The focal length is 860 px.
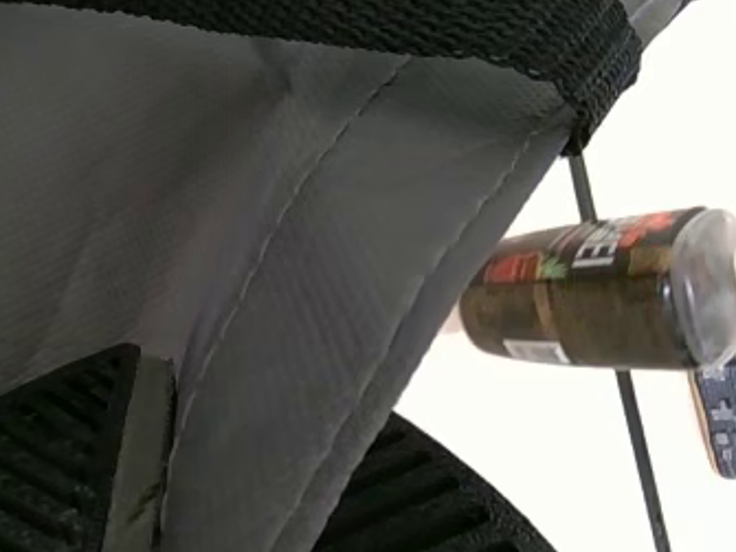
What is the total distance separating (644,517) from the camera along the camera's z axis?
57.8 cm

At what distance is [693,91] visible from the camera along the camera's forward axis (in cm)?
71.1

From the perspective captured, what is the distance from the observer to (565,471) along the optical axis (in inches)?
20.96

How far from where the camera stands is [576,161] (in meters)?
0.592

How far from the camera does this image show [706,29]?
742mm

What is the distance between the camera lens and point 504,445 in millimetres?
500

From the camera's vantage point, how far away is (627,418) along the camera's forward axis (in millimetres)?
581
